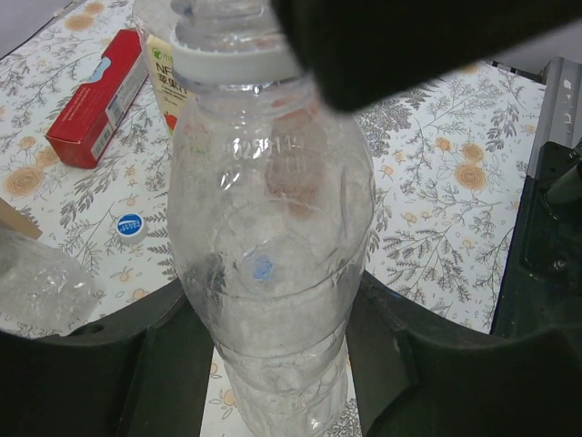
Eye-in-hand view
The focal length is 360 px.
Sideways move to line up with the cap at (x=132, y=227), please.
15.6 cm to the left
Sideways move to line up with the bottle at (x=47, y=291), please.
23.0 cm to the left
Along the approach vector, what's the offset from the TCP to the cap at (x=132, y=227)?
approximately 14.8 cm
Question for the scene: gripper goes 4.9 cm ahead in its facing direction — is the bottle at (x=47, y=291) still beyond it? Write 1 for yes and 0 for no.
1
